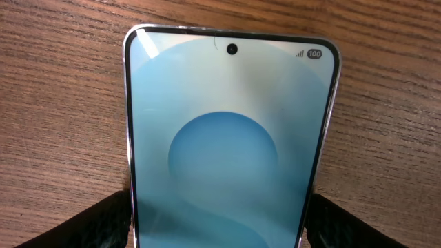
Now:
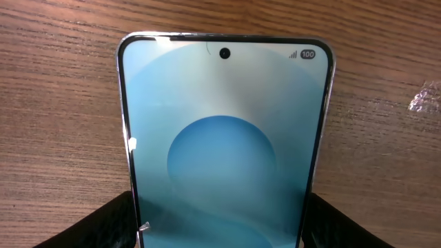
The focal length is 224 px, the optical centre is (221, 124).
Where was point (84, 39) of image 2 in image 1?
[111, 24]
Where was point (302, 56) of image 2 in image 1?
moved
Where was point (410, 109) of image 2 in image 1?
out of view
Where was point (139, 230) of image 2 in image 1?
moved
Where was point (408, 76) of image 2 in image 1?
out of view
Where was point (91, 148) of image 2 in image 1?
[111, 158]
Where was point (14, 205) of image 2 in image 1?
[21, 214]
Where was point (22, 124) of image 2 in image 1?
[33, 123]
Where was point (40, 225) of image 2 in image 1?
hidden
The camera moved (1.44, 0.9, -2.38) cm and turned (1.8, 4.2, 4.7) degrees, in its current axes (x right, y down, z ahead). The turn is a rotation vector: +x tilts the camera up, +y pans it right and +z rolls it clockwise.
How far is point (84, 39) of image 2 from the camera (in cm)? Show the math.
In image 1: (111, 24)
Lens distortion: small
With the camera's turn undone = (111, 24) rotated by (-1.8, -4.2, -4.7) degrees = (84, 39)
Disparity in x = 84 - 84 = 0 px, too small to triangulate
Estimated depth ≈ 9.9 cm
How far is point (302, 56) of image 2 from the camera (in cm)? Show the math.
In image 1: it moved, so can't triangulate
Estimated depth ≈ 7.1 cm
